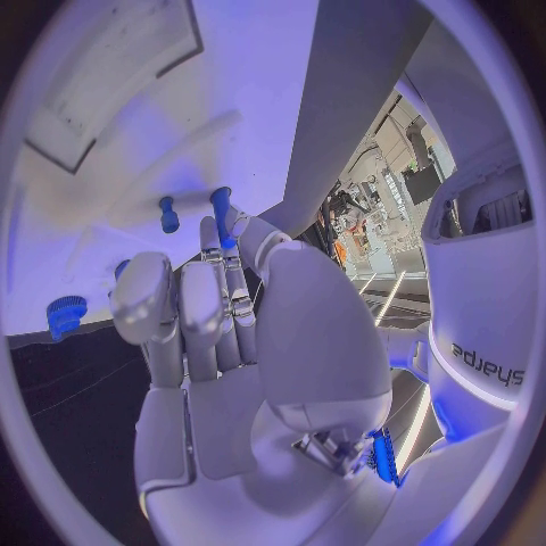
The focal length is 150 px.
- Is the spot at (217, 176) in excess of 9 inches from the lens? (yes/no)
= No.
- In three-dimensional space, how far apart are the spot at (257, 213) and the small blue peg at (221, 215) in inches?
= 4.5
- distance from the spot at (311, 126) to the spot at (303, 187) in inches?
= 4.8
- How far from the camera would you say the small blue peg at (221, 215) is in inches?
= 4.9
